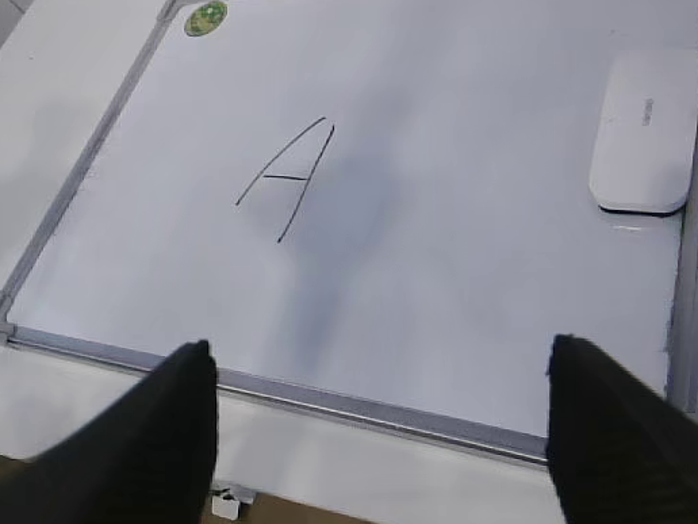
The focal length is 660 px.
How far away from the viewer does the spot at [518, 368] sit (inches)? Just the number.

16.9

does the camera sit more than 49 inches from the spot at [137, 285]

No

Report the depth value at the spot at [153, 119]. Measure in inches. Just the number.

28.2

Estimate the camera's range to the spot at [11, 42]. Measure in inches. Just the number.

36.7

